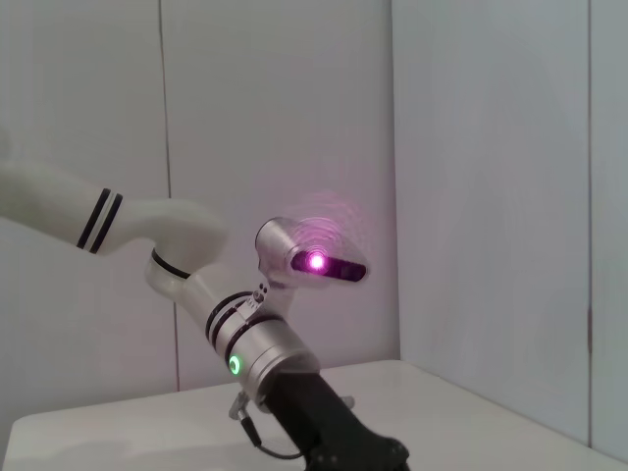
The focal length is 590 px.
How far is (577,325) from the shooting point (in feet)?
2.20

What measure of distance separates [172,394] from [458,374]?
427 millimetres

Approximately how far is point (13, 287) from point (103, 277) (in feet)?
0.37

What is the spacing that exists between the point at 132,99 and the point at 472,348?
1.957 ft

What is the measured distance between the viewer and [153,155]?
86.3 cm

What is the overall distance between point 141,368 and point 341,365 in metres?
0.33

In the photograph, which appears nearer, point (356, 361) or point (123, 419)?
point (123, 419)

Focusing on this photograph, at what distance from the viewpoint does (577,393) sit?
68.0 centimetres

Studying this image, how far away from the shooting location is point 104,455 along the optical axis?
68.3cm

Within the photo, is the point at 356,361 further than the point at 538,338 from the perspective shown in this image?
Yes

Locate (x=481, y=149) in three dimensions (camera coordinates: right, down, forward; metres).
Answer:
(0.214, -0.116, 0.794)

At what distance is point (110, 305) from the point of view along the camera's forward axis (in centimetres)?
85.9

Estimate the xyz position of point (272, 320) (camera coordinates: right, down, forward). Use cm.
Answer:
(-4.5, 7.8, 55.1)

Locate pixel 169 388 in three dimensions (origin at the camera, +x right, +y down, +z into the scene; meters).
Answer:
(-0.229, 0.228, 0.902)

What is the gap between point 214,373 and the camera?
92.6 cm

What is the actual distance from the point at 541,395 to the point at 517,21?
455mm

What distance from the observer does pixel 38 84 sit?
31.48 inches

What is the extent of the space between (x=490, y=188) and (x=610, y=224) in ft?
0.62

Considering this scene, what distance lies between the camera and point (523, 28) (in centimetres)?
71.1

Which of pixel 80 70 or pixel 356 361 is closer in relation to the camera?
pixel 80 70

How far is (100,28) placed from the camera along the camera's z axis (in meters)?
0.82
